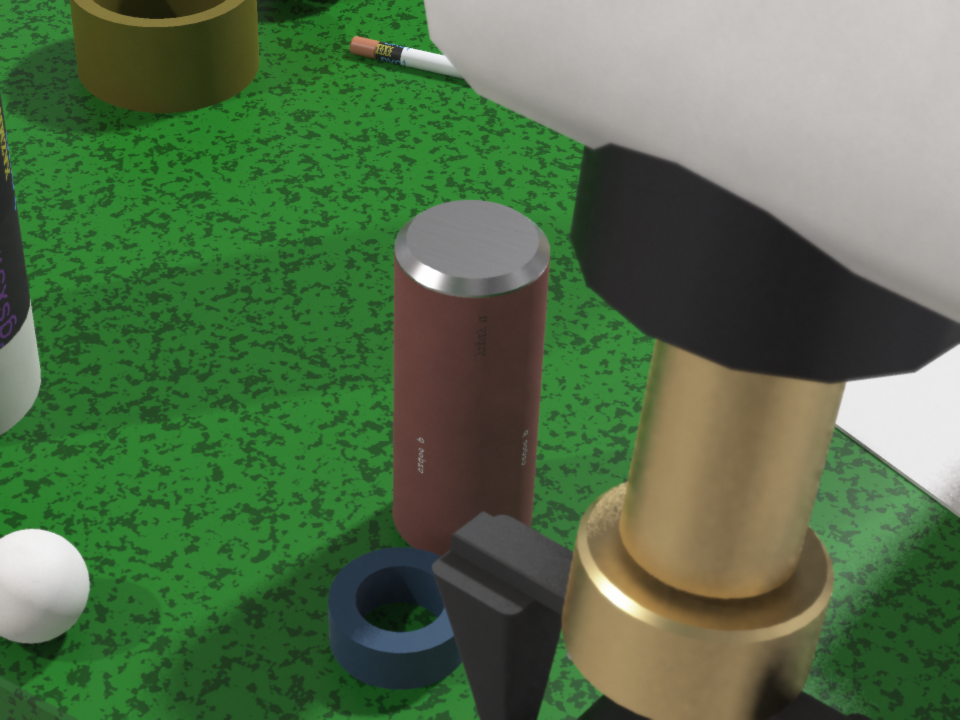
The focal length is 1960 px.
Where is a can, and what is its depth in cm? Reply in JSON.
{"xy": [466, 368], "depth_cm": 66.7}
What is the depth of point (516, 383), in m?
0.679
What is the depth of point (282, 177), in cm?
92.4
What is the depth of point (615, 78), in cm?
34.2
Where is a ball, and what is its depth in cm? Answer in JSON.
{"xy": [40, 586], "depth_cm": 67.2}
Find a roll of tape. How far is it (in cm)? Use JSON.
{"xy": [387, 648], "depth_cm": 67.4}
